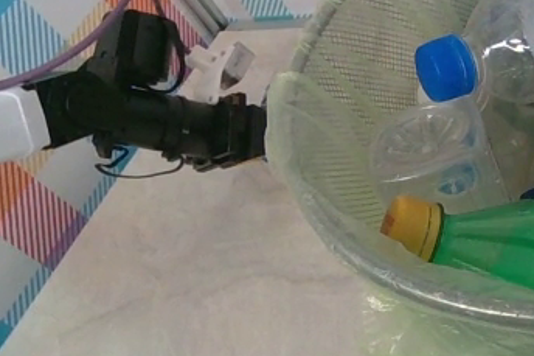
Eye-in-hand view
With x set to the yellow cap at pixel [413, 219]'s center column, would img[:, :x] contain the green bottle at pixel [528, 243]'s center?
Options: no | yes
no
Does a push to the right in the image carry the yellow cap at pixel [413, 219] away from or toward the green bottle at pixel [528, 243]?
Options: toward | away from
toward
